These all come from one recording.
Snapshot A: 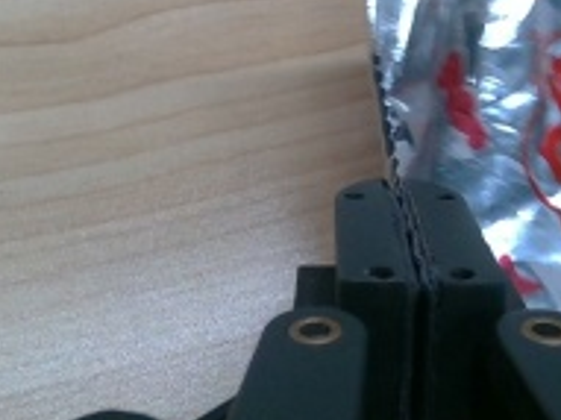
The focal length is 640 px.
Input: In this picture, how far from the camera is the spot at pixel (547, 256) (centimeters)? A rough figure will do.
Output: 12
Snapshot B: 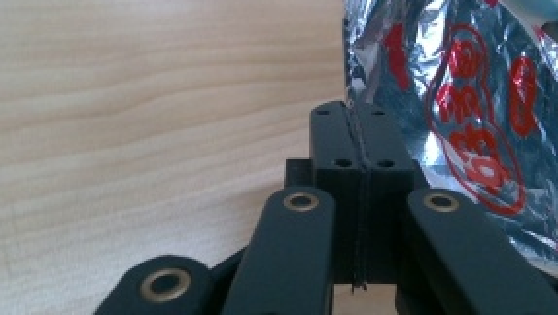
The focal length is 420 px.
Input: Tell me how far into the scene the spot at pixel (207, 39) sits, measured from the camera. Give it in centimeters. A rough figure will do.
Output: 21
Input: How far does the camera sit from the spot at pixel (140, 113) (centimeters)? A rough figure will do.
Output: 18
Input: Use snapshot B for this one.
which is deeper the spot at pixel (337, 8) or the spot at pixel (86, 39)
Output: spot at pixel (337, 8)
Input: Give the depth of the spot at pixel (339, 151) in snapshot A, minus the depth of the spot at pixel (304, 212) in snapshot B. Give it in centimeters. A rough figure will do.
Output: 6
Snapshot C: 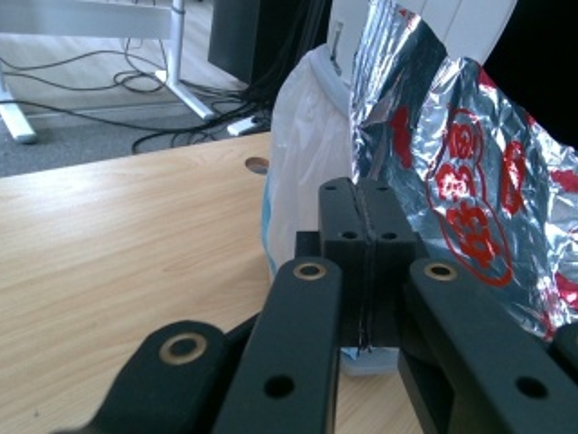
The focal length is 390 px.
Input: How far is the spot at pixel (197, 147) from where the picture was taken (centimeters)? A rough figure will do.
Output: 63
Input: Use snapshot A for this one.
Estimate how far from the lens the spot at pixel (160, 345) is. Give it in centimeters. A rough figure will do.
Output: 11
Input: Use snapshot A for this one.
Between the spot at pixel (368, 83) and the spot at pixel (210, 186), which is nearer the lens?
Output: spot at pixel (210, 186)
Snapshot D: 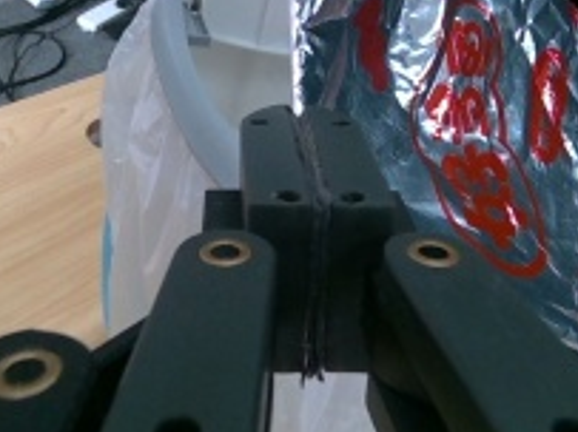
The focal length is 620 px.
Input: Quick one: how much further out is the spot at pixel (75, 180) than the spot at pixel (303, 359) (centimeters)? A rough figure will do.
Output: 42
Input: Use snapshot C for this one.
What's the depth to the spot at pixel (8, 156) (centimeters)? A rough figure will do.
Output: 143
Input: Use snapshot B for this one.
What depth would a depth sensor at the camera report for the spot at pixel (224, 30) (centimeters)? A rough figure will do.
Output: 22
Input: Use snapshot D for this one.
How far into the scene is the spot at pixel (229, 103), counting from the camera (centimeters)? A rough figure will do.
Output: 33
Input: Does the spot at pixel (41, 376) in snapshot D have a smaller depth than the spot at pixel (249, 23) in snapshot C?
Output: Yes
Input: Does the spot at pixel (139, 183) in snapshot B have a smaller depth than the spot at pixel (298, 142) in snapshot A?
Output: No
